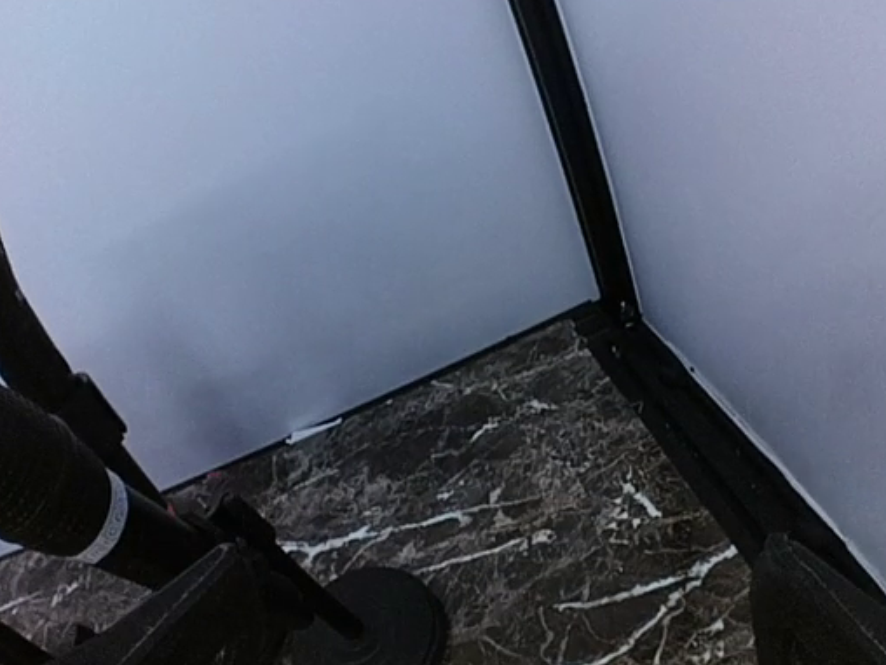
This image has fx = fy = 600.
L/R offset to the mic at (39, 489): 13.9 cm to the left
viewer distance to the mic at (39, 489): 13.3 cm
